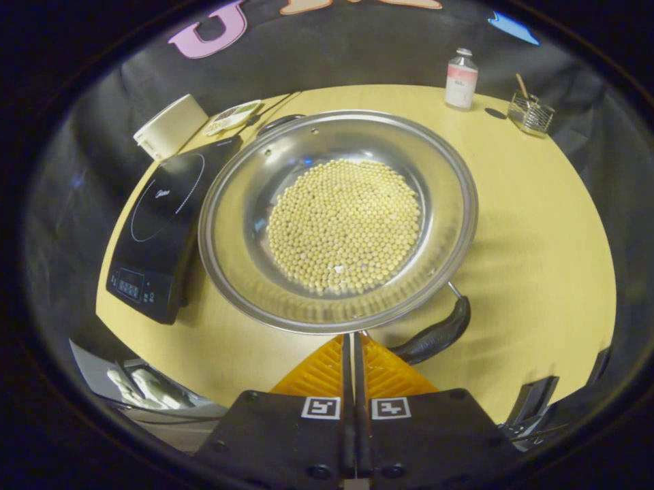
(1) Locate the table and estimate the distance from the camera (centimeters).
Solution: (529, 224), 19.3 cm
